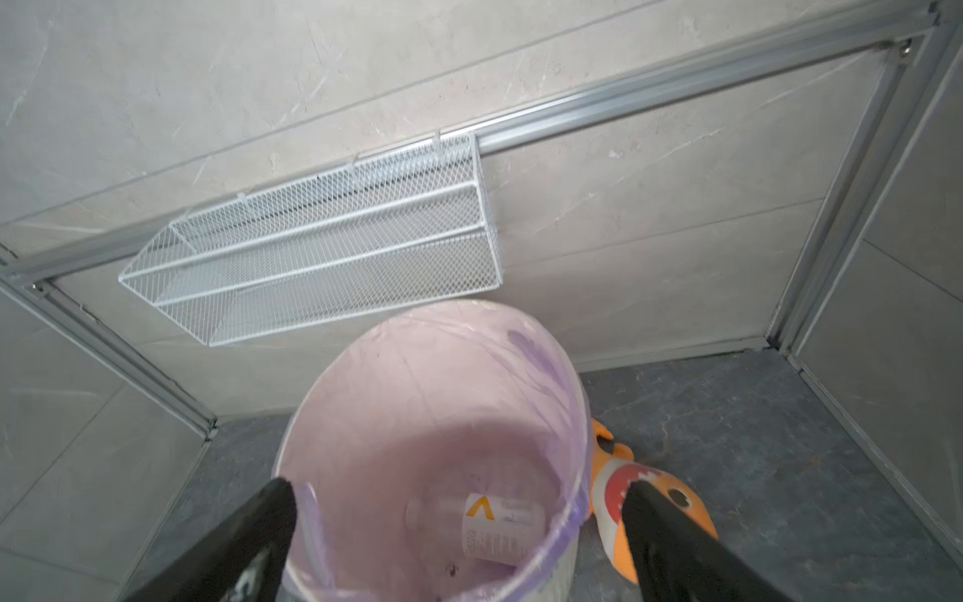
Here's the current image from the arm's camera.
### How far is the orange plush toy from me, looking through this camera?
40.6 centimetres

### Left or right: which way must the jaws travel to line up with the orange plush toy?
right

